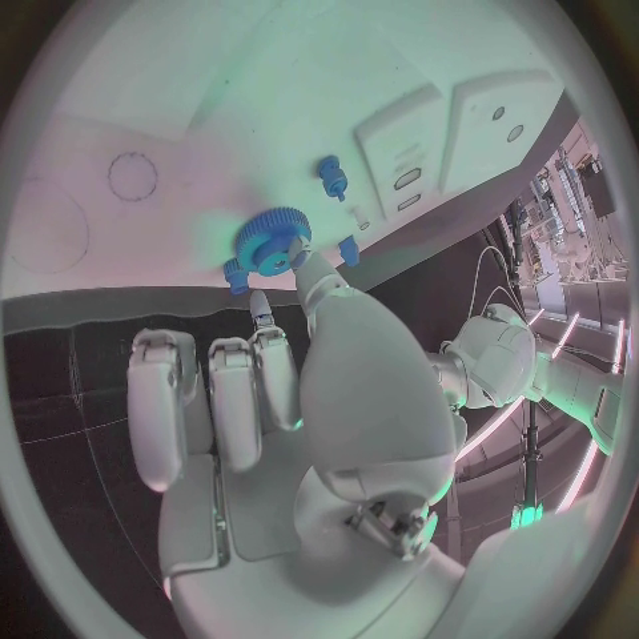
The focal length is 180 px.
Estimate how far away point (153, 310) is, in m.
0.146
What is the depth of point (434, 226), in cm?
25.9
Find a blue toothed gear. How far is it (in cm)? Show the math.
Position in the image: (262, 245)
Edge pixels: (249, 270), (294, 209)
Size in the image = √((294 − 249)² + (270 − 209)²) = 76 px
Real size ≈ 5.2 cm
Distance = focal length × real size ÷ size in the image = 180 × 5.2 ÷ 76 = 12.3 cm
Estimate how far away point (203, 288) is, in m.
0.161
